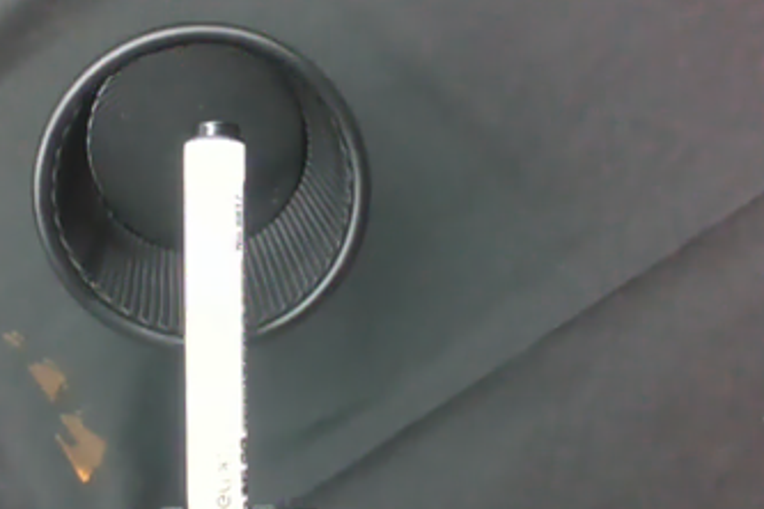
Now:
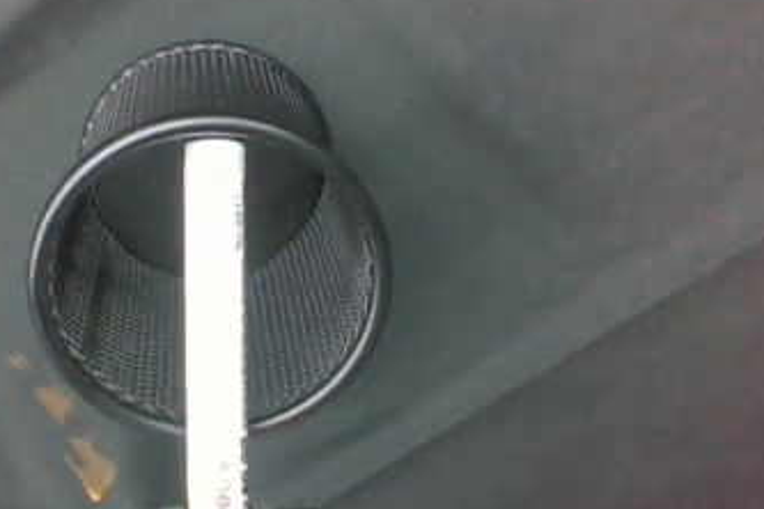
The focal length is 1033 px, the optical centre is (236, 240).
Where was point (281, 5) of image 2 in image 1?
out of view
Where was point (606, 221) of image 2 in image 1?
[573, 203]
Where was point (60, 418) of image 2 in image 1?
[52, 394]
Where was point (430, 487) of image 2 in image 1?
[413, 475]
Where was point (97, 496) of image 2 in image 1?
[86, 476]
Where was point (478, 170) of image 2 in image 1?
[451, 151]
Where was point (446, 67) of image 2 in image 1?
[419, 52]
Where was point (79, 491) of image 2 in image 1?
[67, 471]
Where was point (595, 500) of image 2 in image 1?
[575, 492]
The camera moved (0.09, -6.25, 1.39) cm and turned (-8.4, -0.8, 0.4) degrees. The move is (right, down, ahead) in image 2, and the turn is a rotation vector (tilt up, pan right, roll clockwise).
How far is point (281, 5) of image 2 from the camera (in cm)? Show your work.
Match in image 1: out of view, so can't triangulate
Estimated depth ~ 32.1 cm
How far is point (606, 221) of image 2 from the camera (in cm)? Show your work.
Match in image 1: (573, 203)
Lens distortion: small
With the camera's turn undone = (573, 203) rotated by (8.4, 0.8, -0.4) degrees = (594, 46)
Disparity in y = 46 - 221 = -175 px
Pixels from centre = 46 - 240 = -194 px
Depth = (focal length * move down - pixels from centre * move ahead) / disparity = (1033 * (-6.25) - (-194) * 1.39) / (-175) = (-6456.25 - (-269.66)) / (-175) = -6186.59 / (-175) = 35.4 cm
